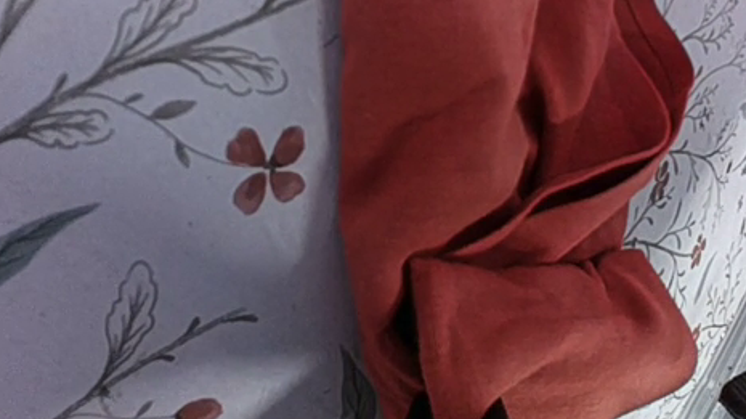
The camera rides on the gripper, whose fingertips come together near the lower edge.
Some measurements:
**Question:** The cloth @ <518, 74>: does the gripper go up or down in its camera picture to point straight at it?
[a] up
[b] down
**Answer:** a

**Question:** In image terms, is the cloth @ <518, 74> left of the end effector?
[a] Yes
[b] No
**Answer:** b

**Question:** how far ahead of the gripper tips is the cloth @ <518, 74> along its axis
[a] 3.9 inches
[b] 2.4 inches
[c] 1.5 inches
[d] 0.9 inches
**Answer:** d

